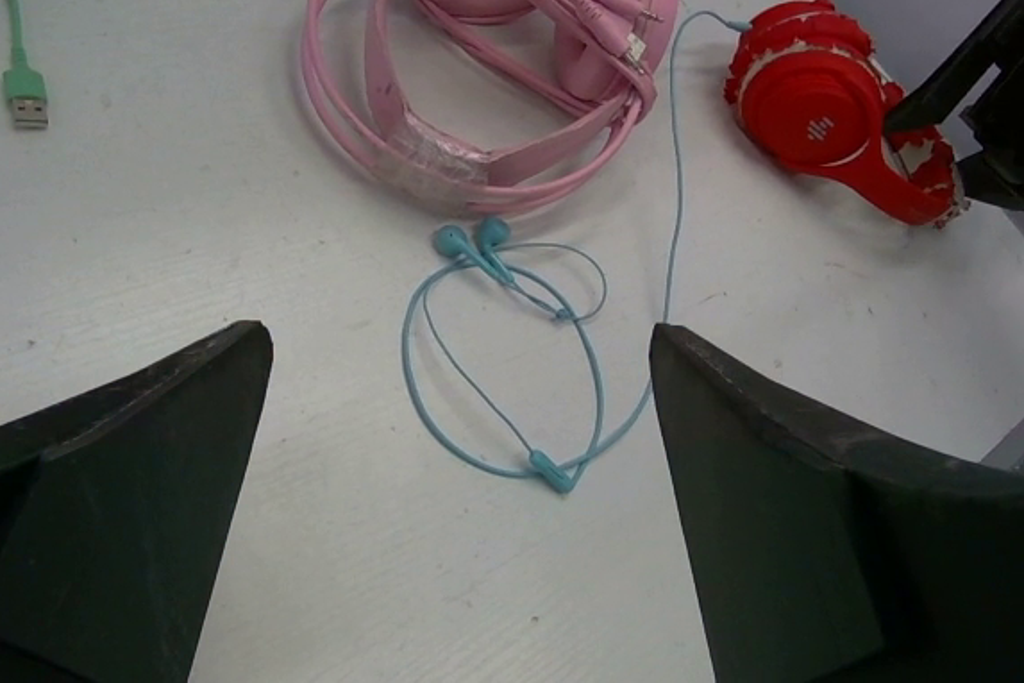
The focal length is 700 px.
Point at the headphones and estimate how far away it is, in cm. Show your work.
Location: (810, 93)
Edges: (757, 16), (911, 225)
Apparent span = sqrt((911 - 757)**2 + (225 - 16)**2) = 260 px
Real span ~ 17.3 cm
Depth = focal length * real span / apparent span = 700 * 17.3 / 260 = 46.6 cm
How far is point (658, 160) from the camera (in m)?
0.439
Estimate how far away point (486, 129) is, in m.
0.397
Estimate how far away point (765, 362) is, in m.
0.389
